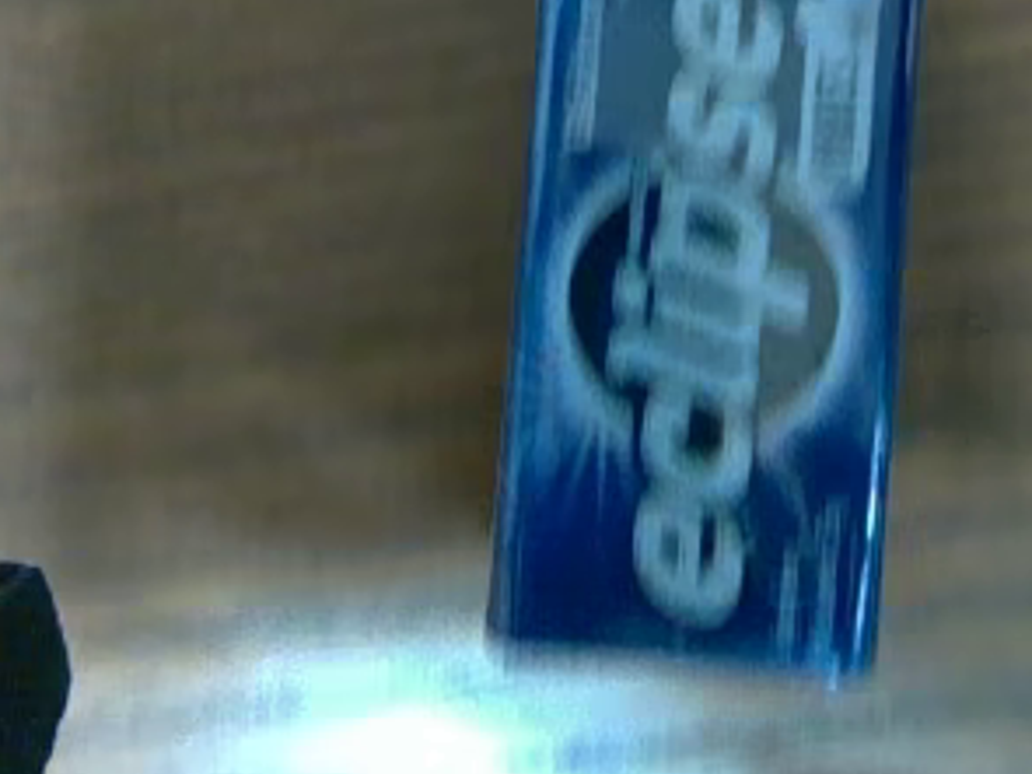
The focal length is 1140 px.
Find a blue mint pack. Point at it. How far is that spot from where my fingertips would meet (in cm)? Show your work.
Where the fingertips would meet: at (589, 632), depth ≈ 9.5 cm
Blue mint pack: at (725, 40), depth ≈ 11.2 cm
Ahead = object depth - fingertip depth = 11.2 - 9.5 = 1.7 cm
Right of the fingertips ≈ 1.3 cm
Down from the fingertips ≈ -5.2 cm
Distance = √(ahead² + right² + down²) = √(1.7² + 1.3² + (-5.2)²) = 5.6 cm
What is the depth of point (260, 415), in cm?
13.2
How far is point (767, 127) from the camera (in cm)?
11.2
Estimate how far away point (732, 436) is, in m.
0.111
